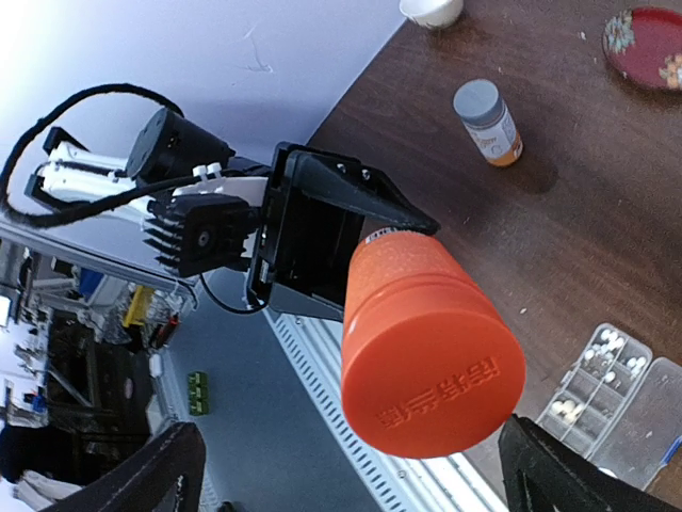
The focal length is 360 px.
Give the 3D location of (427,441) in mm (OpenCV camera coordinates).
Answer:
(23, 53, 91)

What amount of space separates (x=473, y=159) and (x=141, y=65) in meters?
0.56

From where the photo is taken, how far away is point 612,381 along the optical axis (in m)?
0.27

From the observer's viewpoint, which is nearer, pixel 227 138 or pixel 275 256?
pixel 275 256

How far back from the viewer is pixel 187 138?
0.22 m

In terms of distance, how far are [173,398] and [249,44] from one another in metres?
0.78

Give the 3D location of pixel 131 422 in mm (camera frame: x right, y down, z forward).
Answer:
(-1966, 1552, 2659)

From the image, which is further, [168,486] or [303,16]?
[303,16]

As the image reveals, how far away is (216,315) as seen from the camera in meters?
0.70

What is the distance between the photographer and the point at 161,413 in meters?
0.76

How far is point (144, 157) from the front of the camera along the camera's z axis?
216 mm

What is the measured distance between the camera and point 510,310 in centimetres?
35.9

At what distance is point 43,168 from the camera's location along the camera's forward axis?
318mm

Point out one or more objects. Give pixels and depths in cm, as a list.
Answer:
- grey-capped bottle (487, 122): 33.6 cm

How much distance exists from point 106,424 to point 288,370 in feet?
11.37

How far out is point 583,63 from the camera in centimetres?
36.6

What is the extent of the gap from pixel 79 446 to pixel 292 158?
10.636 ft

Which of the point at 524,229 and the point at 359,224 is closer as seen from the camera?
the point at 359,224
